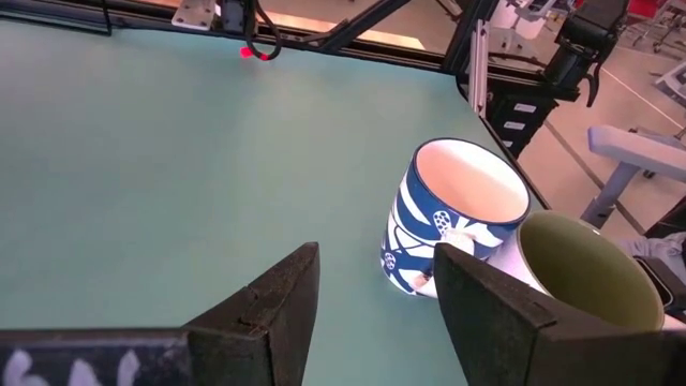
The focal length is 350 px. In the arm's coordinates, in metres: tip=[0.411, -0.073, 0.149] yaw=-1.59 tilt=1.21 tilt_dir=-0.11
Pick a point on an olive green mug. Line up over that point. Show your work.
Olive green mug: at (555, 253)
Going straight down, the gripper lands: below the picture
Offset right in the picture: about 0.172 m
Offset up in the picture: about 0.098 m
Picture right, in the arm's axes = (cos(yaw), sin(yaw)) = (cos(-1.59), sin(-1.59)) = (-0.019, -1.000)
Picture up, in the arm's axes = (-sin(yaw), cos(yaw)) = (1.000, -0.019)
Move = offset right * picture right + offset up * picture up = 0.172 * (-0.019, -1.000) + 0.098 * (1.000, -0.019) = (0.095, -0.174) m
Goal = tip + move = (0.411, -0.073) + (0.095, -0.174) = (0.506, -0.247) m
Distance to move = sqrt(0.095^2 + (-0.174)^2) = 0.198 m
Lined up before moving (within 0.02 m)? 0.198 >= 0.02, so no
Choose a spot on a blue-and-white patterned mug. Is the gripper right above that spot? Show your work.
Blue-and-white patterned mug: at (463, 199)
Going straight down, the gripper lands: below the picture
Offset right in the picture: about 0.095 m
Offset up in the picture: about 0.122 m
Picture right, in the arm's axes = (cos(yaw), sin(yaw)) = (cos(-1.59), sin(-1.59)) = (-0.019, -1.000)
Picture up, in the arm's axes = (-sin(yaw), cos(yaw)) = (1.000, -0.019)
Move = offset right * picture right + offset up * picture up = 0.095 * (-0.019, -1.000) + 0.122 * (1.000, -0.019) = (0.120, -0.097) m
Goal = tip + move = (0.411, -0.073) + (0.120, -0.097) = (0.531, -0.170) m
Distance to move = sqrt(0.120^2 + (-0.097)^2) = 0.154 m
Lined up (within 0.02 m)? 0.154 >= 0.02, so no
